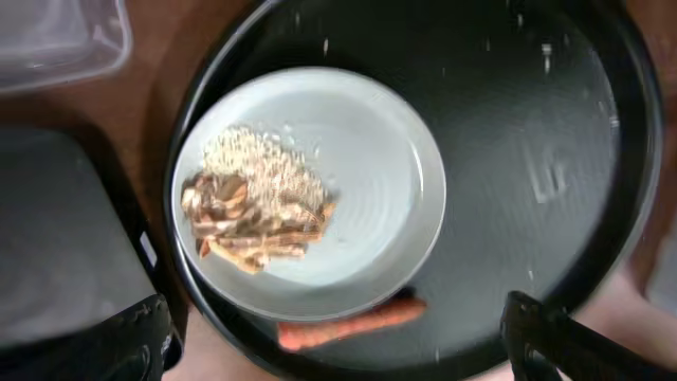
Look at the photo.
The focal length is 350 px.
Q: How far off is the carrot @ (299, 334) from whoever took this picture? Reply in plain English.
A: Somewhere near 0.272 m.
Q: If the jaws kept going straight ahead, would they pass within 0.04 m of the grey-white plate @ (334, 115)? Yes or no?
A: Yes.
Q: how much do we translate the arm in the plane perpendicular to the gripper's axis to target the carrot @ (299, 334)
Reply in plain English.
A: Go 0.032 m left and 0.150 m down.
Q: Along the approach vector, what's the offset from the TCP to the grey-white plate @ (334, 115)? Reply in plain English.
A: About 0.156 m along the axis.
